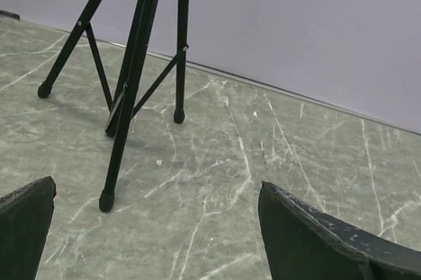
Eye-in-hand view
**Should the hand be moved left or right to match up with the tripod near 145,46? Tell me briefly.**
Left!

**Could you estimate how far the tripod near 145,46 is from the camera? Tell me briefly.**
Roughly 35.9 cm from the viewpoint.

